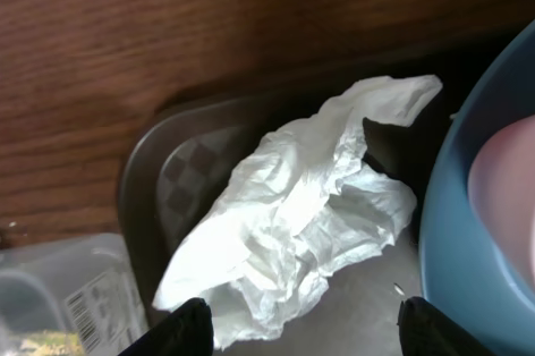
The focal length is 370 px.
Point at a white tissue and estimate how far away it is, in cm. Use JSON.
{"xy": [307, 214], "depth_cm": 15.8}
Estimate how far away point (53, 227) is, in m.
0.203
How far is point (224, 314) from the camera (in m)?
0.181
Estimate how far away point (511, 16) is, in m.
0.162
